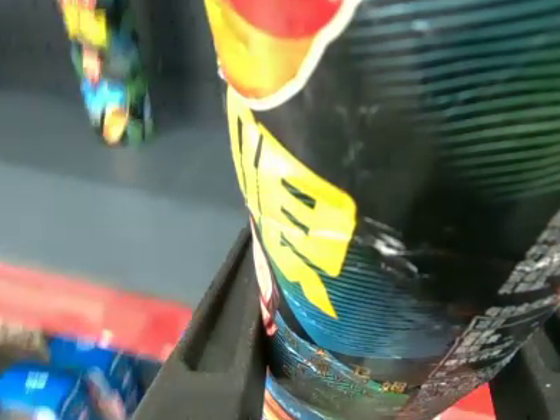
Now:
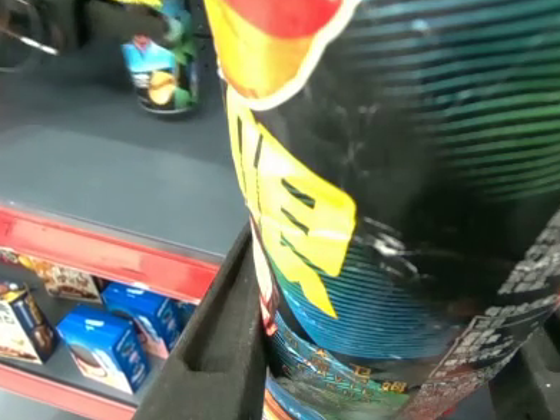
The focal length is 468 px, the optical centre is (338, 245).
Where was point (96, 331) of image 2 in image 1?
[39, 391]
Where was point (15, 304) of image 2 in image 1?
out of view
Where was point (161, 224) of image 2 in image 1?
[110, 264]
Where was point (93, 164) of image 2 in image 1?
[37, 201]
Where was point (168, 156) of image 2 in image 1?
[121, 192]
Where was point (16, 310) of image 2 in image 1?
out of view
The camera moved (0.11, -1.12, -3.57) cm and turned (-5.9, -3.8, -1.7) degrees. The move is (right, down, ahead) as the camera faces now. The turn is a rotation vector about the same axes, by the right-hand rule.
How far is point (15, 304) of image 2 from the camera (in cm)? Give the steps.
In image 1: out of view, so can't triangulate
Depth: about 65.9 cm
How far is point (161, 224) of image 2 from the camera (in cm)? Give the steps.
In image 1: (110, 264)
Lens distortion: small
Corrected for the turn = (110, 264) rotated by (5.9, 3.8, 1.7) degrees = (147, 210)
Shift in x = 147 - 161 = -14 px
Pixels from centre = 147 - 338 = -191 px
Depth = (focal length * move right - pixels from centre * move ahead) / shift = (468 * 0.11 - (-191) * (-3.57)) / (-14) = (51.48 - 681.87) / (-14) = -630.39 / (-14) = 45.0 cm
